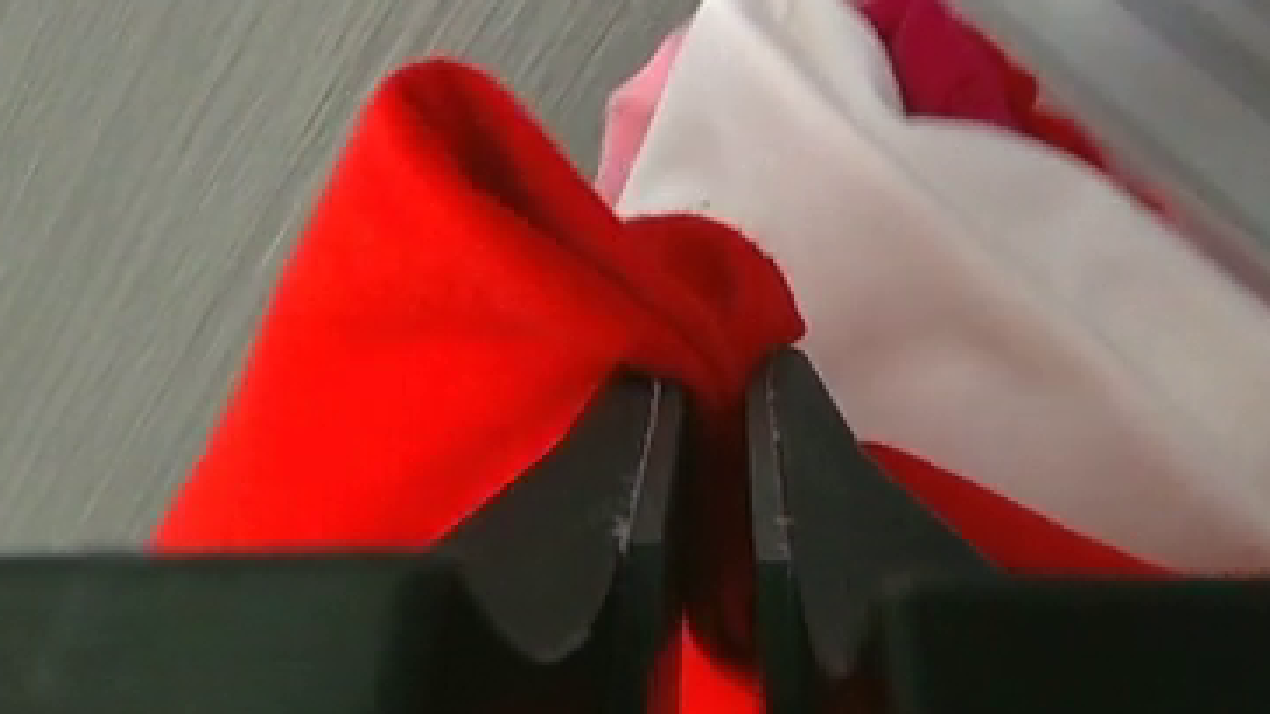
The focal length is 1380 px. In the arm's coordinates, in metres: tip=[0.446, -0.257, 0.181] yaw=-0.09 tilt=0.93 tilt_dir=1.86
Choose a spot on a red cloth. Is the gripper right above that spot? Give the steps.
Red cloth: at (463, 299)
Where the gripper would land: (969, 293)
Offset right in the image ≈ -0.022 m
Offset up in the image ≈ 0.008 m
Image right, in the arm's axes = (cos(yaw), sin(yaw)) = (cos(-0.09), sin(-0.09)) = (0.996, -0.090)
Image up, in the arm's axes = (-sin(yaw), cos(yaw)) = (0.090, 0.996)
Move = offset right · image right + offset up · image up = -0.022 · (0.996, -0.090) + 0.008 · (0.090, 0.996) = (-0.021, 0.010) m
Goal = tip + move = (0.446, -0.257) + (-0.021, 0.010) = (0.425, -0.247) m
Length of the move = √((-0.021)² + 0.010²) = 0.023 m
Lined up (within 0.02 m)? 0.023 ≥ 0.02, so no
